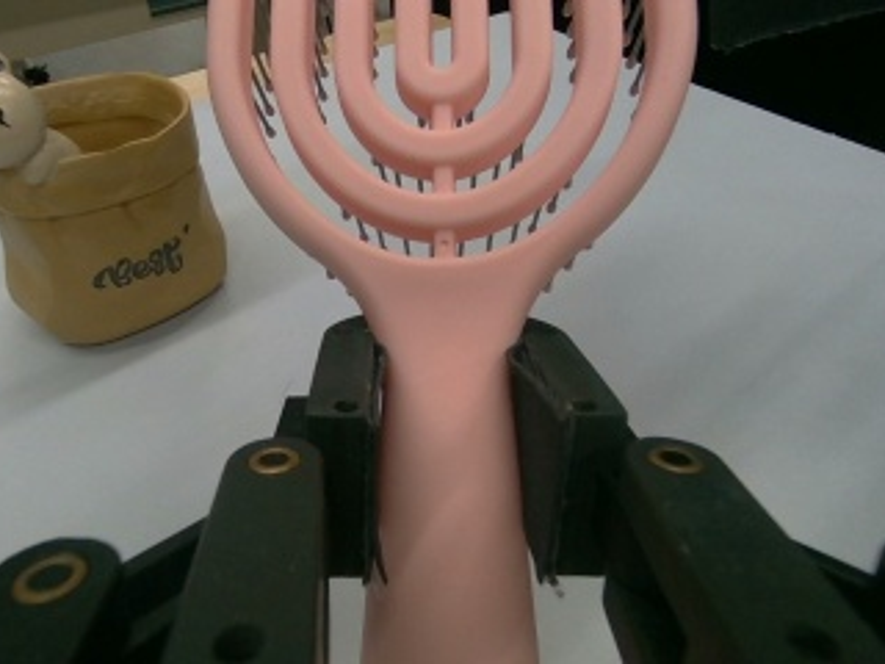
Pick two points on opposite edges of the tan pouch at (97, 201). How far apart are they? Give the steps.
Physical size ≈ 10.1 cm
Edges: (66, 80), (131, 332)
Apparent size = sqrt((131 - 66)^2 + (332 - 80)^2) = 260 px
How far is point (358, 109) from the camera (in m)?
0.08
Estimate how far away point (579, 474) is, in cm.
6.6
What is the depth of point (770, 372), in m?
0.23
